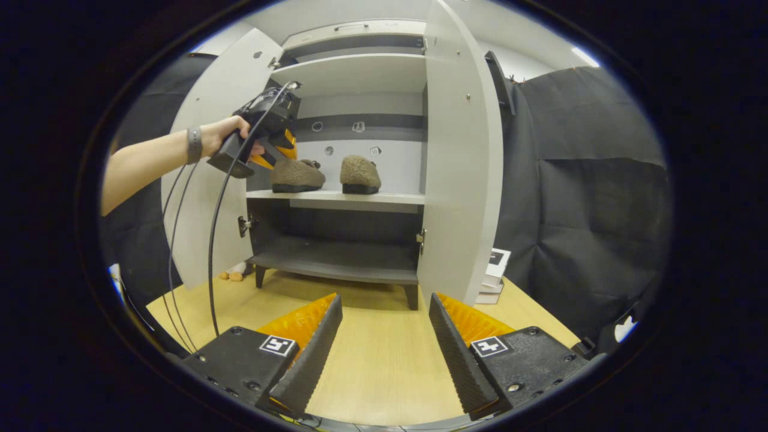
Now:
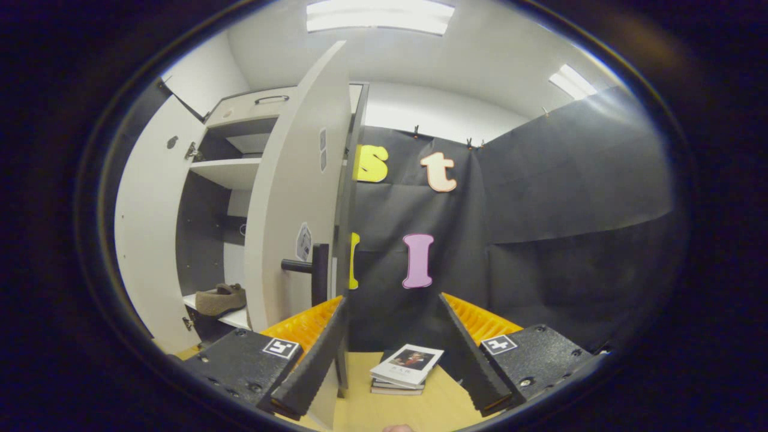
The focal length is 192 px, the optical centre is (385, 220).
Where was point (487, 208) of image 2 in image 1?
[535, 130]
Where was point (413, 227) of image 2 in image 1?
hidden
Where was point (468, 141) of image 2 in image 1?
[511, 77]
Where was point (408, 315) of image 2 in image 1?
hidden
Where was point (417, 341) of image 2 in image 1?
hidden
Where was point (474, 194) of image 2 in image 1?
[521, 117]
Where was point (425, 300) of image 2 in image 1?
hidden
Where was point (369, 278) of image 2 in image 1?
hidden
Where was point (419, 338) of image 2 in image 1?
hidden
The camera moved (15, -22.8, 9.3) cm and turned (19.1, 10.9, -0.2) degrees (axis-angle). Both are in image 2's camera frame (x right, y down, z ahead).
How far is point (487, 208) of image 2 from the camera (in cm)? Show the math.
Same point in image 1: (535, 130)
Lens distortion: too large to triangulate
Depth by eye ≈ 97.4 cm
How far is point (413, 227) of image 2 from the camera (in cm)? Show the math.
Same point in image 1: hidden, so can't triangulate
Depth by eye ≈ 95.4 cm
